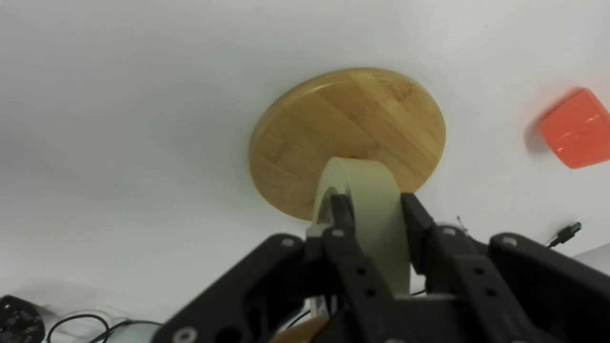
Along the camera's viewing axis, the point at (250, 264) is 10.8 cm out.
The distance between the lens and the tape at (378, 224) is 15.9 cm.
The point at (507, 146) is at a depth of 32.1 cm.
